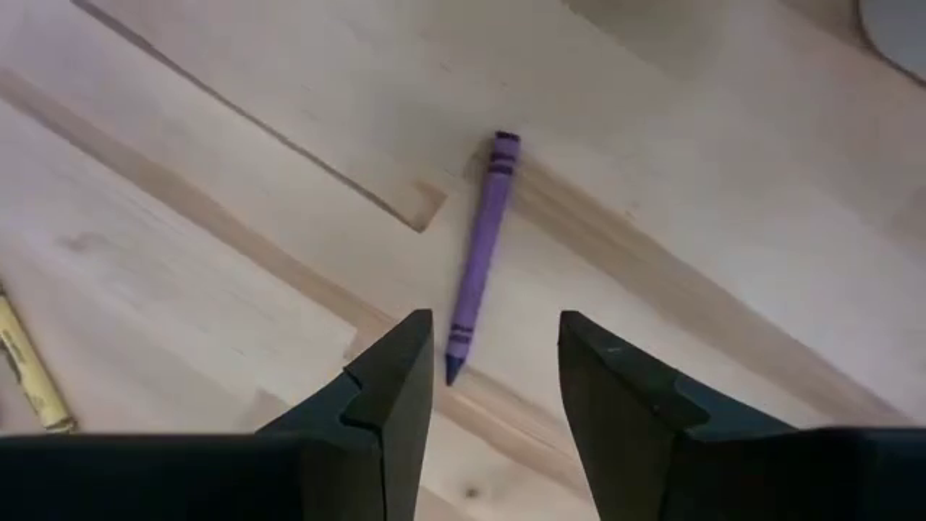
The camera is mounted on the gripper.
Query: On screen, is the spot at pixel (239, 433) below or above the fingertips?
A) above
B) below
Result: B)
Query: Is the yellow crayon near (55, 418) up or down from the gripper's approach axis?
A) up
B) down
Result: B)
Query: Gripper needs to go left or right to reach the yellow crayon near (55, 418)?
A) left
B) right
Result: A)
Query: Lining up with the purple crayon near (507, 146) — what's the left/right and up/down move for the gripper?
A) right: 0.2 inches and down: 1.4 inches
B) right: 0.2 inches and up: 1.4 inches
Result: B)
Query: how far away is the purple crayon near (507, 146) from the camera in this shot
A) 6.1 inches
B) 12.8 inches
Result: A)
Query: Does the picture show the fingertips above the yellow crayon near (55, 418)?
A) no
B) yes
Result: B)
